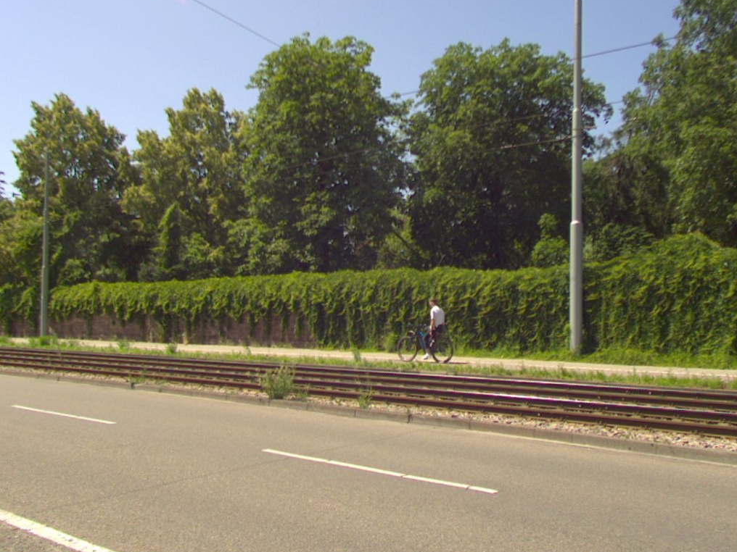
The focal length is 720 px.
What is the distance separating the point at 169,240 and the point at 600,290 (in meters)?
24.0

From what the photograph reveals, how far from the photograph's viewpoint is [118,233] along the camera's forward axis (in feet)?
145

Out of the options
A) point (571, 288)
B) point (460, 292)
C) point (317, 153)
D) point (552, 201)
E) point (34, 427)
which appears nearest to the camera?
point (34, 427)

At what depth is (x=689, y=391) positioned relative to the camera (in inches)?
578

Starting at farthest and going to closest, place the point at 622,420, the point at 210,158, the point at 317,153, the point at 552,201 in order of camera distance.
the point at 210,158
the point at 552,201
the point at 317,153
the point at 622,420

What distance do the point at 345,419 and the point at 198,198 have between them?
40658mm

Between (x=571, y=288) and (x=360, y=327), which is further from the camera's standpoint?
(x=360, y=327)

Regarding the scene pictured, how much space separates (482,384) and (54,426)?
9.85 m

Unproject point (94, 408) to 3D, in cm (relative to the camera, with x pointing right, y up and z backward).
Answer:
(-453, -213, -1171)

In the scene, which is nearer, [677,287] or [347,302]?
[677,287]

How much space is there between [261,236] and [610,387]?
19.8 metres

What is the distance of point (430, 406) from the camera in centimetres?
1214

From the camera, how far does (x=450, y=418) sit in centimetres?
1059

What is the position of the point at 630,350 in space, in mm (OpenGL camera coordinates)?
(7248, -2036, -20386)

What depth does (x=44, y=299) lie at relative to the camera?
134 ft

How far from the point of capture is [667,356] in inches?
784

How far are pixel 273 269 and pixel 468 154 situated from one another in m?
9.59

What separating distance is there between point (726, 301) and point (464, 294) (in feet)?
25.5

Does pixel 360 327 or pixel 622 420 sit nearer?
pixel 622 420

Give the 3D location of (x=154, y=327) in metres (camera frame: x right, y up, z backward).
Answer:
(-10.46, -2.47, -34.86)

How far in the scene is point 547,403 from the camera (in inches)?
491

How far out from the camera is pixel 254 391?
48.5 ft

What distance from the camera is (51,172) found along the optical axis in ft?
165
